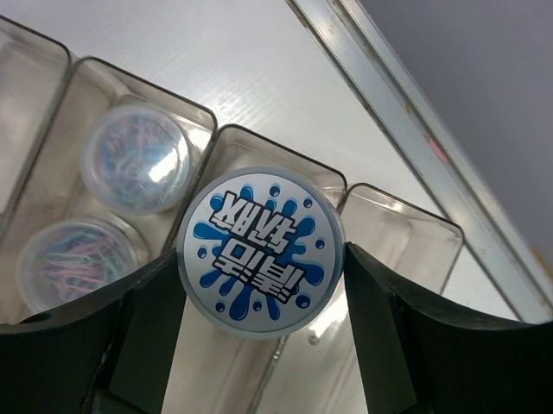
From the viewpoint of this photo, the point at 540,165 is 9 in away.
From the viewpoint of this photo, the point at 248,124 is 10 in away.
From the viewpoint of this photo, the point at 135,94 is 9 in away.
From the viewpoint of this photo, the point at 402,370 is 3 in away.
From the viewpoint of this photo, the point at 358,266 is 5 in away.
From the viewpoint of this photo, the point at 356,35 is 10 in away.
